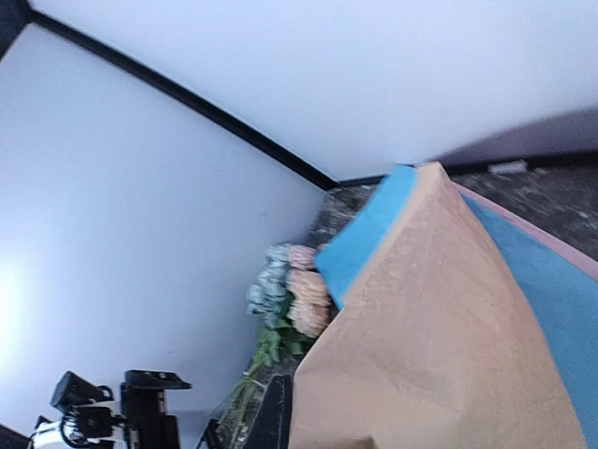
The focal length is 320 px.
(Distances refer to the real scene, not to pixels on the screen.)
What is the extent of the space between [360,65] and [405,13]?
120mm

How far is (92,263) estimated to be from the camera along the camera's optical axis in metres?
0.64

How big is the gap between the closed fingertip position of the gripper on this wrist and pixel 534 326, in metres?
0.29

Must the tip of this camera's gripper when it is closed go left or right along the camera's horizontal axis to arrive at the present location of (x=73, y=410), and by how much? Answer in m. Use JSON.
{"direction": "left", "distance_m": 0.222}

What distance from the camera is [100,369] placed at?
64.2 cm

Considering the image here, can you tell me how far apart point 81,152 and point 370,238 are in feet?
2.16

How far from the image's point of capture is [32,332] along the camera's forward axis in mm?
571

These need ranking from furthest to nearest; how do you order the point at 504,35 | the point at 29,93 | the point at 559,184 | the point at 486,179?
the point at 29,93
the point at 486,179
the point at 559,184
the point at 504,35

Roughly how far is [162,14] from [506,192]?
613 mm

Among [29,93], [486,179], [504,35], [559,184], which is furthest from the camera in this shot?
[29,93]

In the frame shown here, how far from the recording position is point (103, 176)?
0.65m

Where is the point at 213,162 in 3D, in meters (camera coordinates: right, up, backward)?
(-0.187, 0.151, -0.751)

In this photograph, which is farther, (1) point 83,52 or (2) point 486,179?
(1) point 83,52

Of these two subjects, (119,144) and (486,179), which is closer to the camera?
(486,179)

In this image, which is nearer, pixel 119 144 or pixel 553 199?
pixel 553 199

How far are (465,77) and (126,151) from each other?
68.7 centimetres

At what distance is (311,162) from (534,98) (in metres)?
0.57

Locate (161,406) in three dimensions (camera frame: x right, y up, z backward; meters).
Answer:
(-0.161, -0.225, -0.332)

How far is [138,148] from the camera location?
0.68 metres

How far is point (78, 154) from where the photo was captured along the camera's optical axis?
2.031ft

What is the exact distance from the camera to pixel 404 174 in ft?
1.84

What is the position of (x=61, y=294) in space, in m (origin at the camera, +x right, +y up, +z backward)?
(-0.539, -0.163, -0.608)

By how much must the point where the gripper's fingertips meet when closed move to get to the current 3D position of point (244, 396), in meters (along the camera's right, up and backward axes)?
(-0.109, -0.349, -0.580)

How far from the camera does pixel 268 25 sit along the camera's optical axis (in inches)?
15.38

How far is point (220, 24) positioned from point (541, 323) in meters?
0.58

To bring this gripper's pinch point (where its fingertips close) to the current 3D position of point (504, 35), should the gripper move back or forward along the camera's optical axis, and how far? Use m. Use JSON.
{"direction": "forward", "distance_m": 0.137}

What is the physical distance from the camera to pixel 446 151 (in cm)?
47.1
